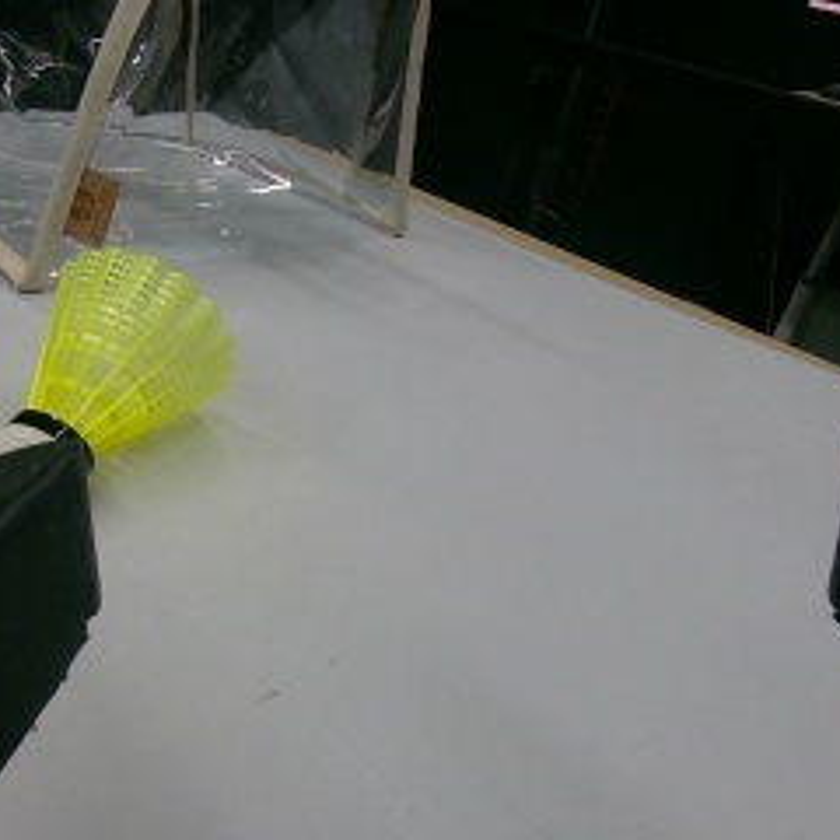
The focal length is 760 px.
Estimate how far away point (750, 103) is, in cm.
101.2
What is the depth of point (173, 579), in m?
0.205
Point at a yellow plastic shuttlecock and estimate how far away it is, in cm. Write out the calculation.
Pixel: (138, 344)
Edge pixels: (93, 453), (169, 268)
Size in pixels = √((169 - 93)² + (453 - 268)²) = 200 px
True size ≈ 6.1 cm
Distance from the camera = focal length × true size / size in pixels = 760 × 6.1 / 200 = 23.2 cm
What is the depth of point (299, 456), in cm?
26.5
